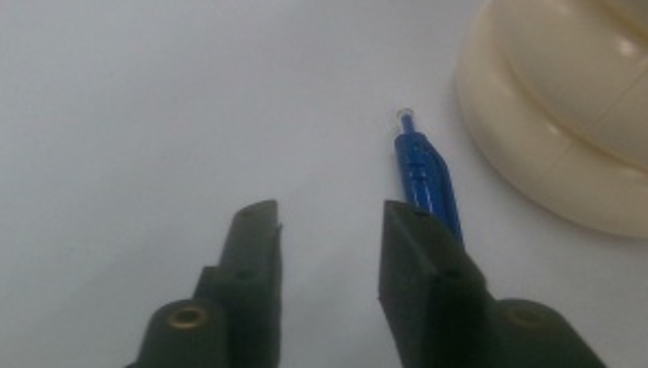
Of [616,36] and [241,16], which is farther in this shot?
[241,16]

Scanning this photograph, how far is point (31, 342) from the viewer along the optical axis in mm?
125

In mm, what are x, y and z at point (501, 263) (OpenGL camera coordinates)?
(53, -24, -148)

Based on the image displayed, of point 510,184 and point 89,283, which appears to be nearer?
point 89,283

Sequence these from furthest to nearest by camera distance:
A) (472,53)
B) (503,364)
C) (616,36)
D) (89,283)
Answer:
(472,53) → (89,283) → (616,36) → (503,364)

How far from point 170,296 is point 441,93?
117 mm

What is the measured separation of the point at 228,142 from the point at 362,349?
8.0 centimetres

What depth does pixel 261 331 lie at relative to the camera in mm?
75

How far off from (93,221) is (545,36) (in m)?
0.135

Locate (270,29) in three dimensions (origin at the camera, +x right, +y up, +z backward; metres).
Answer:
(-0.021, 0.060, -0.188)

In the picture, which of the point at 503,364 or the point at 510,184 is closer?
the point at 503,364

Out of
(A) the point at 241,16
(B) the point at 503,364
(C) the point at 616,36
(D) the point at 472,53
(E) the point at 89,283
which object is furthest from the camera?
(A) the point at 241,16

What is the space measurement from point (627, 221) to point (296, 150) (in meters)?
0.098

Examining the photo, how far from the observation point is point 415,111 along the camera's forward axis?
174 millimetres

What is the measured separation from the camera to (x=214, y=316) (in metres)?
0.070

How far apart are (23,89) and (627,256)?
0.690ft

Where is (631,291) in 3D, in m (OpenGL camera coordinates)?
(0.091, -0.032, -0.148)

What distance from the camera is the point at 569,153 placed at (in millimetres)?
132

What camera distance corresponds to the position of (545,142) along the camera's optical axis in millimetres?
135

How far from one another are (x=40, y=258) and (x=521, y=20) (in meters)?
0.150

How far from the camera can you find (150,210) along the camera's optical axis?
0.484ft

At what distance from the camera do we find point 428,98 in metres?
0.177

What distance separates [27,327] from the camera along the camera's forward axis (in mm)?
127
